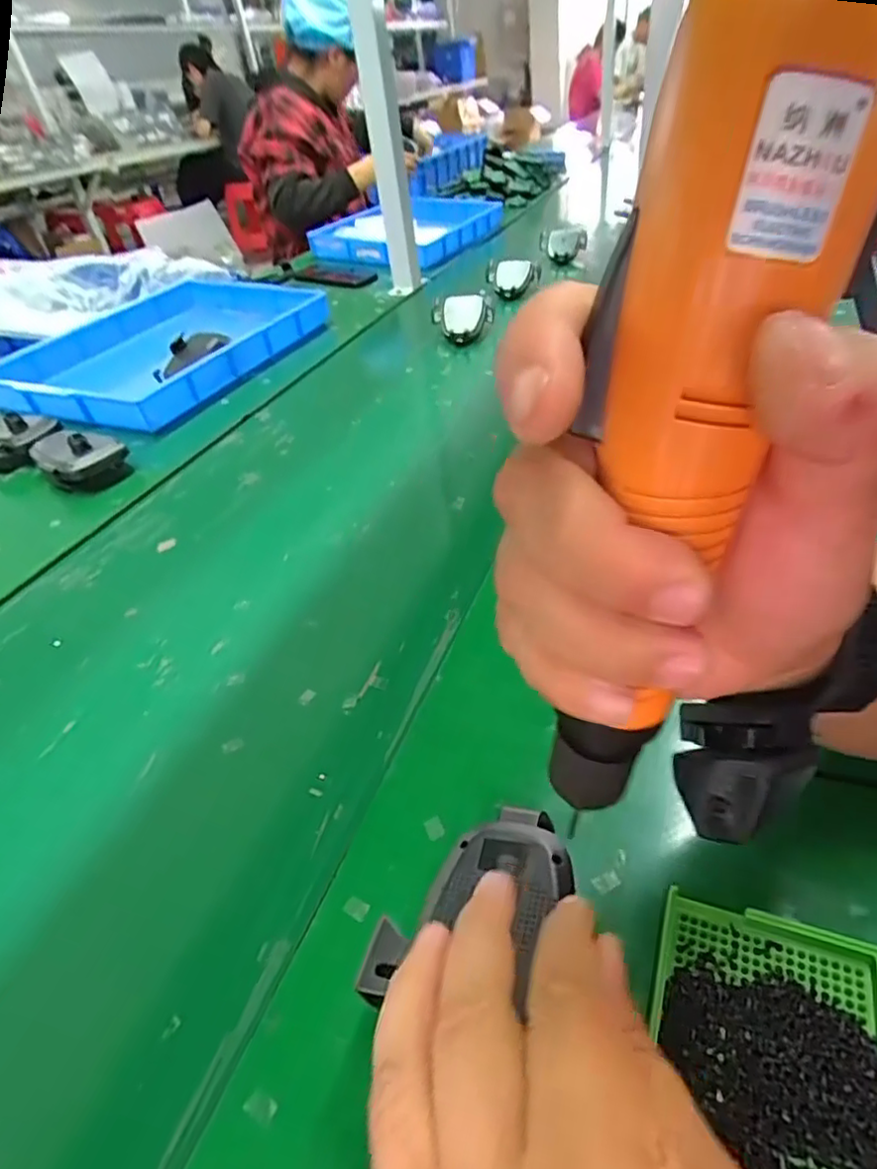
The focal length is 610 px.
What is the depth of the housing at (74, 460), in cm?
63.8
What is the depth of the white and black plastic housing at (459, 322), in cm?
88.7
